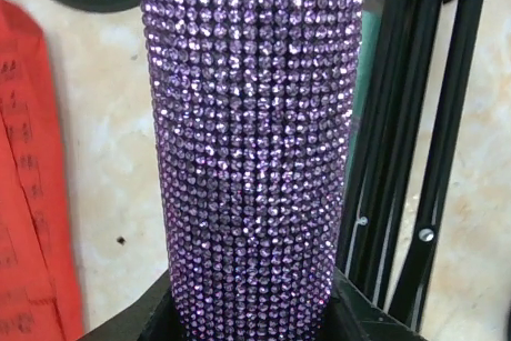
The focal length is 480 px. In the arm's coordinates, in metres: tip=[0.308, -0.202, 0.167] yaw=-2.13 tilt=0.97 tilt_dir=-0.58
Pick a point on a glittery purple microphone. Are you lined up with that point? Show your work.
Glittery purple microphone: pixel (251, 11)
Going straight down, the gripper lands at: (254, 276)
Error right in the image ≈ -0.004 m
Error up in the image ≈ 0.041 m
Image right, in the arm's axes = (cos(yaw), sin(yaw)) = (cos(-2.13), sin(-2.13)) = (-0.531, -0.848)
Image up, in the arm's axes = (-sin(yaw), cos(yaw)) = (0.848, -0.531)
Move = error right × image right + error up × image up = -0.004 × (-0.531, -0.848) + 0.041 × (0.848, -0.531) = (0.037, -0.018) m
Goal = tip + move = (0.308, -0.202) + (0.037, -0.018) = (0.345, -0.220) m
Distance to move = √(0.037² + (-0.018)²) = 0.041 m
Lined up (within 0.02 m)? 0.041 ≥ 0.02, so no
